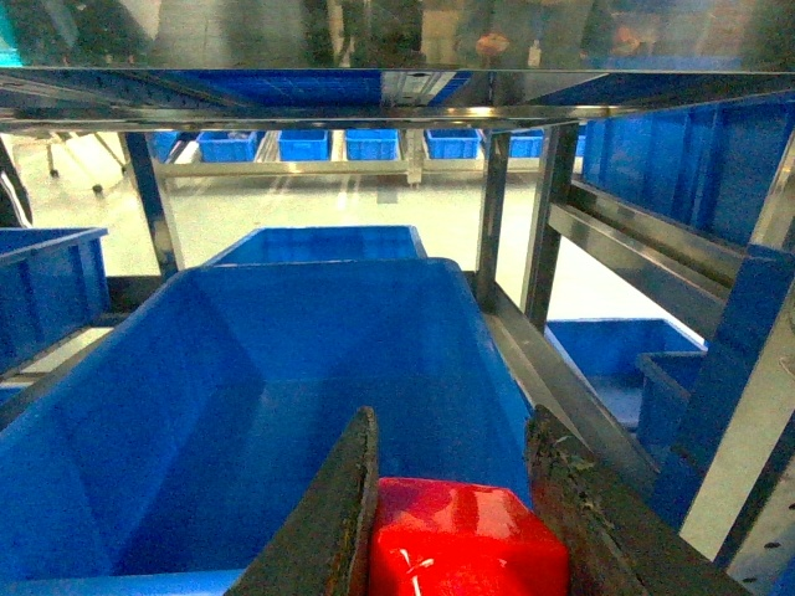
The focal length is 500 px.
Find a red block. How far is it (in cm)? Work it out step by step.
Location: (451, 539)
Edge pixels: (373, 537), (554, 537)
Size in the image = 554 - 373 = 181 px
Actual size: about 2.9 cm
Distance = focal length * actual size / size in the image = 500 * 2.9 / 181 = 8.0 cm
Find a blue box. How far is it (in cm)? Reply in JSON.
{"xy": [54, 284], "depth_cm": 88.6}
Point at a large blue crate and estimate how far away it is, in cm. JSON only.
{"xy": [169, 453], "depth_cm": 50.9}
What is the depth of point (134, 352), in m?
0.453
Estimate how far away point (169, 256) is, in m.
1.025
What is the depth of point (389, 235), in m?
1.065
